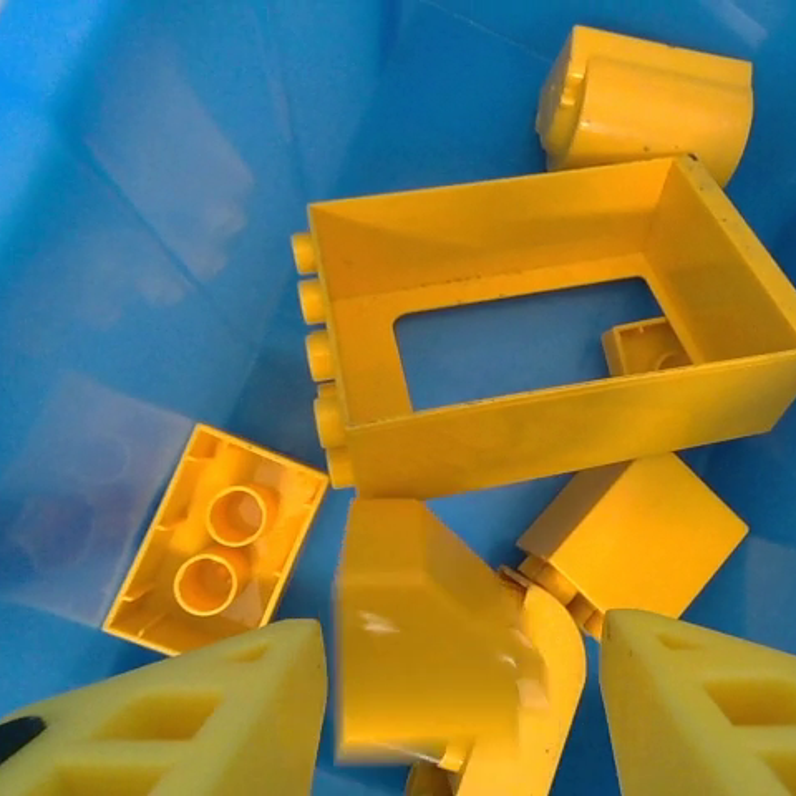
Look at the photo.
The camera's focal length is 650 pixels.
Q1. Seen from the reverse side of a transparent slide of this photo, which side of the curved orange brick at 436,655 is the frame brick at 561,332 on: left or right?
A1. Left

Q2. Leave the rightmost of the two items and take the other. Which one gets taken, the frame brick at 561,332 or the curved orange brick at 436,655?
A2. The curved orange brick

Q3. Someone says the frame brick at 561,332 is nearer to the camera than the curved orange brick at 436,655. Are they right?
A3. No

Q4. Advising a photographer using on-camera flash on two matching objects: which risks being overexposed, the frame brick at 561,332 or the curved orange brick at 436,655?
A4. The curved orange brick

